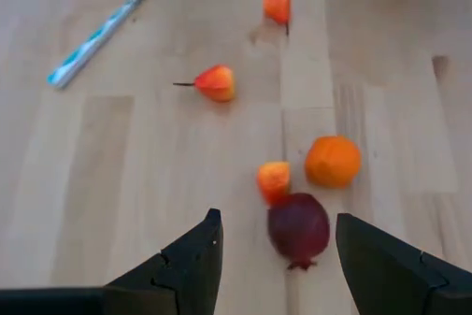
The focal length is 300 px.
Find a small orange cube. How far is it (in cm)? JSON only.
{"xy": [274, 178], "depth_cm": 22.5}
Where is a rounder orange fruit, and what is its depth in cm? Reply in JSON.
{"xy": [332, 161], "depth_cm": 21.6}
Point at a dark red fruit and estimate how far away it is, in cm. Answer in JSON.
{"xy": [299, 229], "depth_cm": 19.5}
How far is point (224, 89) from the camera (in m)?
0.261
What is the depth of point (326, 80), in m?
0.278
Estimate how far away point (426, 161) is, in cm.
24.7
